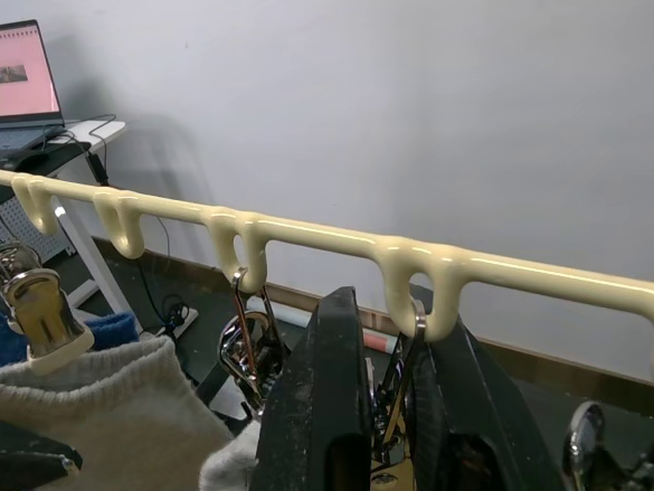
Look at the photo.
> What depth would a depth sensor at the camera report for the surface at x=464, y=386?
6.4 centimetres
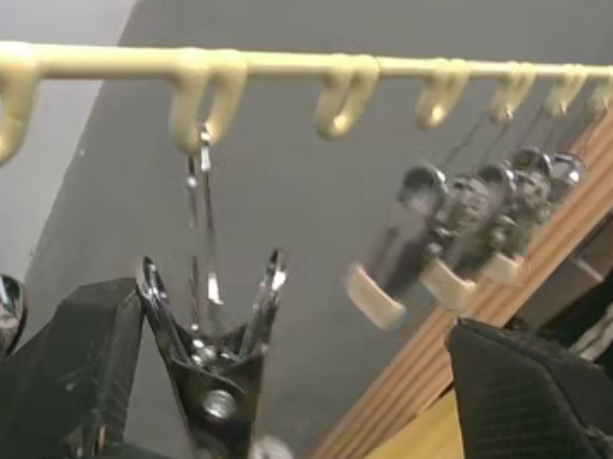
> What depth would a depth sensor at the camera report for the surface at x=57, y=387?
6.9 centimetres
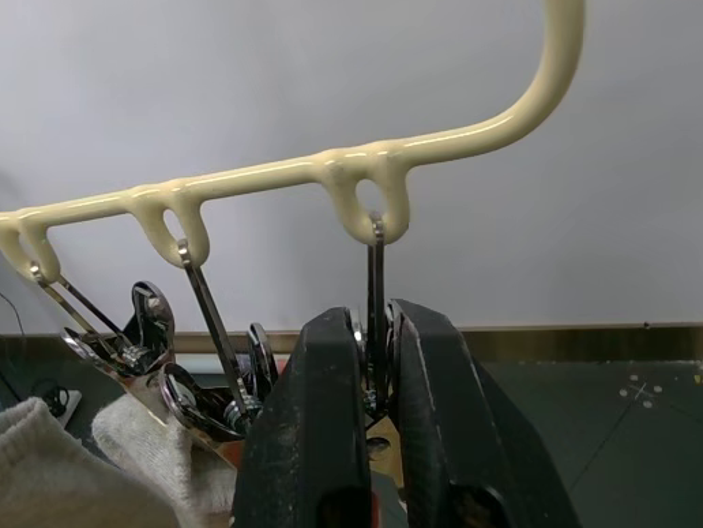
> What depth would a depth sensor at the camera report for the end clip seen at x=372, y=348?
9.7 centimetres
